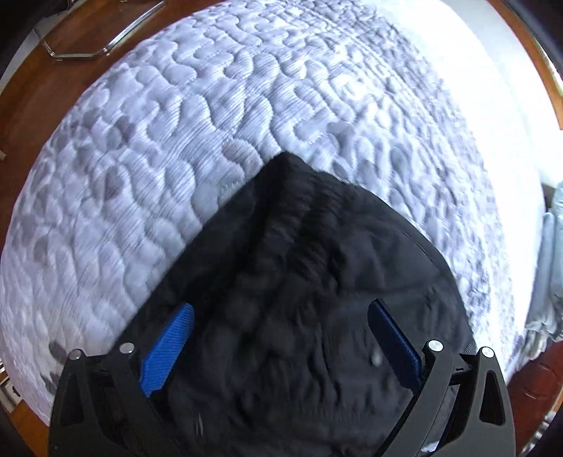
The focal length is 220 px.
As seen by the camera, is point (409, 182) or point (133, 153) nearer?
point (133, 153)

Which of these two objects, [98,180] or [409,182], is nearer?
[98,180]

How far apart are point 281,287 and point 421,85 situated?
0.299m

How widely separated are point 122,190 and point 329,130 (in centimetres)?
17.0

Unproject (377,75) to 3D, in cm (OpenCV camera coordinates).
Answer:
(10.8, -18.6, 17.2)

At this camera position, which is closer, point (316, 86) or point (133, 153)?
point (133, 153)

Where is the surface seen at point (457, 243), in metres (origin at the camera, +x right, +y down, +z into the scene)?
(0.221, 0.004, 0.205)

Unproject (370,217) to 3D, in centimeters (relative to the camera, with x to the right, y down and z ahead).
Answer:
(7.3, -1.9, 16.4)

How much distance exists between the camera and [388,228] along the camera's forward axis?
0.168 meters

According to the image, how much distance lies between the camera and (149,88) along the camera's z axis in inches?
4.81

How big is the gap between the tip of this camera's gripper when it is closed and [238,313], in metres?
0.031

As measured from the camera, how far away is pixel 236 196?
145 mm

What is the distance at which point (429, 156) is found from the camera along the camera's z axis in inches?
7.61

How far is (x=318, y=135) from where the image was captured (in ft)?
0.526

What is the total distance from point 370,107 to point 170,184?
194 millimetres

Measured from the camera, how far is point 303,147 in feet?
0.517

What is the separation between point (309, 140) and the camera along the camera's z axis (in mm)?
159

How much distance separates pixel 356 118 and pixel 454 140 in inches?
6.71

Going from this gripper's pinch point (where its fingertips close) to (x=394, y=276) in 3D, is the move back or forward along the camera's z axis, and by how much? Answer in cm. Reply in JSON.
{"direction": "forward", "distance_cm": 3.9}

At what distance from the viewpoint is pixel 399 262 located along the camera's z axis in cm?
17.1

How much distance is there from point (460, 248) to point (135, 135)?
36.0 centimetres

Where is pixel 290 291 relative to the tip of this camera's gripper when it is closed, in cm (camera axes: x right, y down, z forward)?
(0.7, 0.0, 1.5)

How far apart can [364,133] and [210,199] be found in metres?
0.146

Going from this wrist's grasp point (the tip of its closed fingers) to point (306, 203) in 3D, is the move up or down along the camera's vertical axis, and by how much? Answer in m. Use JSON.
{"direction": "up", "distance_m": 0.061}

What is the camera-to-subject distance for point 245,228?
0.143 m
